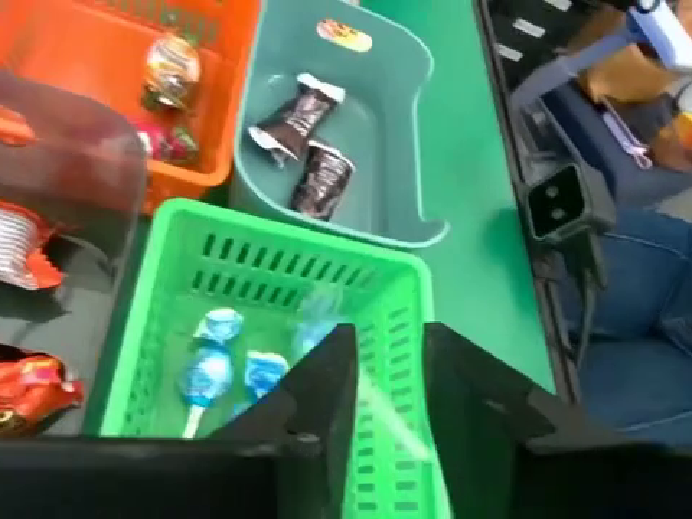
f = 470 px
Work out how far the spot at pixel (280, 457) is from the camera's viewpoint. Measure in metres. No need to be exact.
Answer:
0.03 metres
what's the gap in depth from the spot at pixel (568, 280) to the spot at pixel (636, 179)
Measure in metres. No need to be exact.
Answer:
0.70 metres
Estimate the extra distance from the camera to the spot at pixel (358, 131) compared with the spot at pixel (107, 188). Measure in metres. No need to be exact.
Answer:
0.14 metres
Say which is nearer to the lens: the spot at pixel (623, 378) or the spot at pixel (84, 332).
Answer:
the spot at pixel (84, 332)
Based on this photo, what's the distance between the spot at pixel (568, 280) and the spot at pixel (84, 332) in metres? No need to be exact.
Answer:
0.28 metres
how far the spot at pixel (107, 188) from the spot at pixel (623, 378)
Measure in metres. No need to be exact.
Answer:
0.52 metres
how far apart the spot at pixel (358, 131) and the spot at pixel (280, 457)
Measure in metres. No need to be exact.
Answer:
0.29 metres
